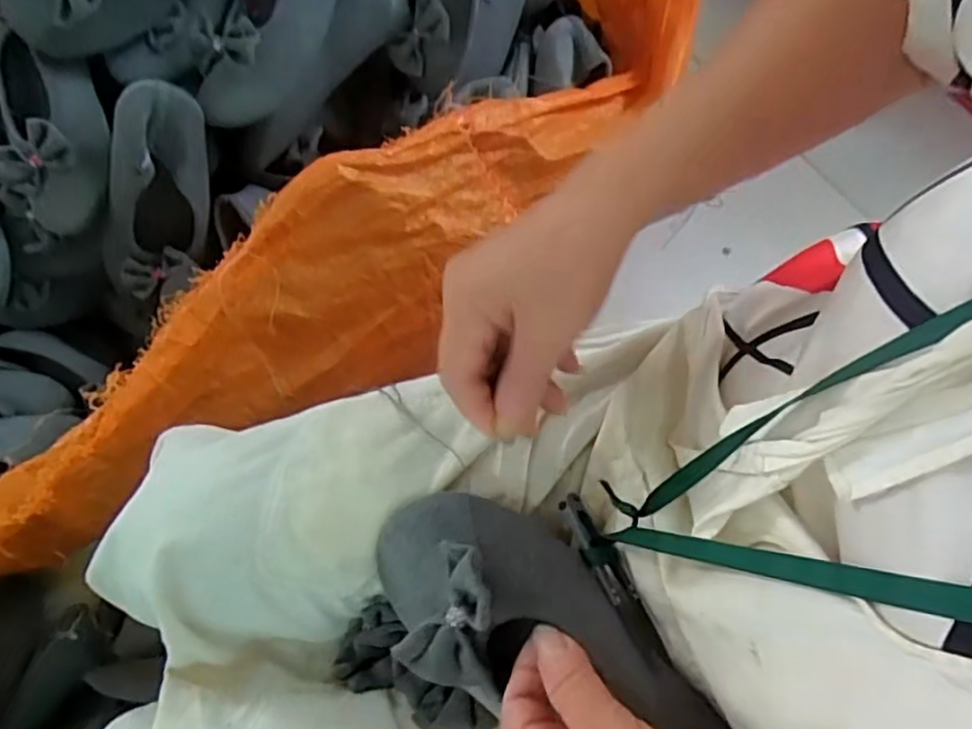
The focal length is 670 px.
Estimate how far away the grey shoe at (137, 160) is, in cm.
63.9
